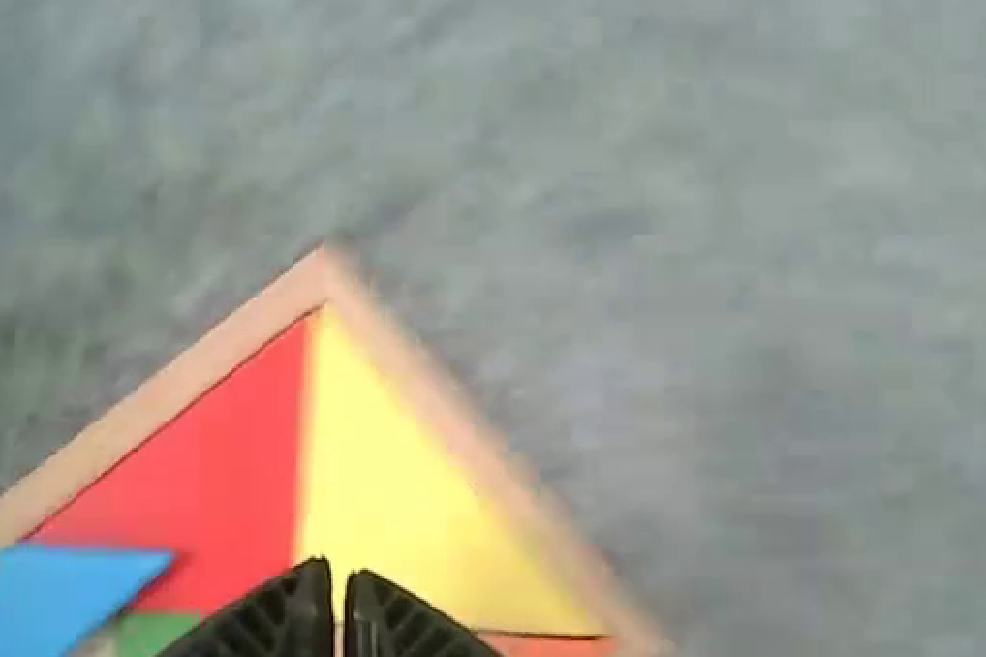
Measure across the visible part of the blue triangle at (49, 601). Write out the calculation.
Actual span ≈ 2.4 cm
Edge pixels: (5, 548), (82, 640)
Span in pixels = sqrt((82 - 5)^2 + (640 - 548)^2) = 120 px
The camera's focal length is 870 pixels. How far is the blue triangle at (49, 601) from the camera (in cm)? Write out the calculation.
Depth = focal length * actual span / span in pixels = 870 * 2.4 / 120 = 17.4 cm
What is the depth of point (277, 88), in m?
0.209
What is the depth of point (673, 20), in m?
0.226
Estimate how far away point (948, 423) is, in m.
0.229
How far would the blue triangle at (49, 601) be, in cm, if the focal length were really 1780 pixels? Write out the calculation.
Depth = focal length * actual span / span in pixels = 1780 * 2.4 / 120 = 35.6 cm
